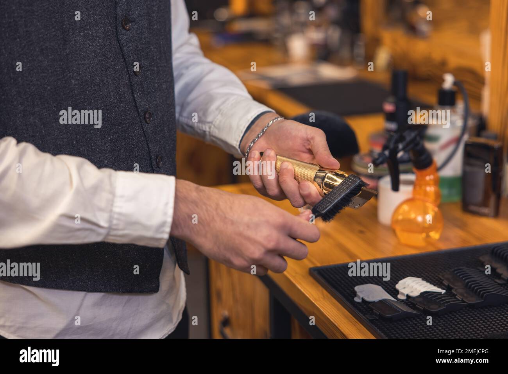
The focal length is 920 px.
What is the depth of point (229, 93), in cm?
148.5
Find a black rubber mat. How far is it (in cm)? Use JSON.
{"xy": [343, 96], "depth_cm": 254.6}
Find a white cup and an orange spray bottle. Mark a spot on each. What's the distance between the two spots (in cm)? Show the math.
White cup: at (392, 196), depth: about 159.5 cm
Orange spray bottle: at (421, 204), depth: about 152.7 cm
Offset across the image: about 3.9 cm
Depth offset = 159.5 - 152.7 = 6.8 cm
Straight-line distance = sqrt(offset across the image^2 + depth offset^2) = sqrt(3.9^2 + 6.8^2) = 7.8 cm
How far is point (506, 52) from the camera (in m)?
1.678
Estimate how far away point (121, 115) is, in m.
1.335
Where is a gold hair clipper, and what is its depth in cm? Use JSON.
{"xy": [330, 187], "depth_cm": 126.0}
